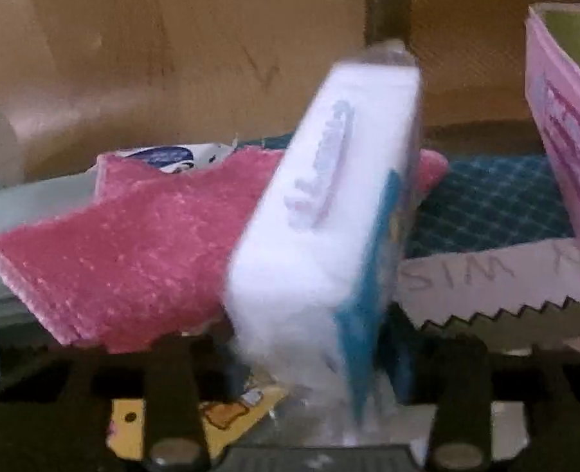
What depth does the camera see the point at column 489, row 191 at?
Roughly 22.2 cm from the viewpoint.
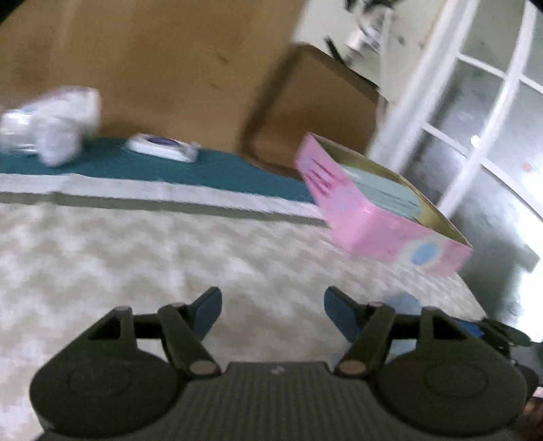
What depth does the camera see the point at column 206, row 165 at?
Roughly 35.8 cm from the viewpoint.
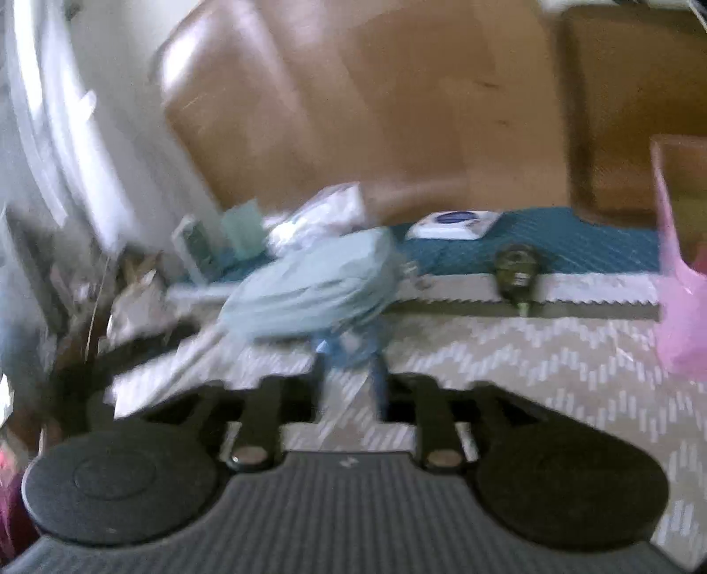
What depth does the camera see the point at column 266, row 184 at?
Roughly 63.1 cm from the viewpoint.
